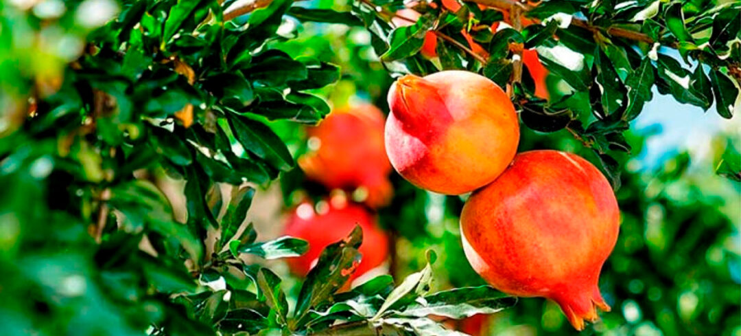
grip width for the ripe pomegranate at [544, 231]	3.6 in
the blurred pomegranate at [335, 231] grip opening	3.3 in
distance the ripe pomegranate at [544, 231] to the blurred pomegranate at [335, 231]	17.8 in
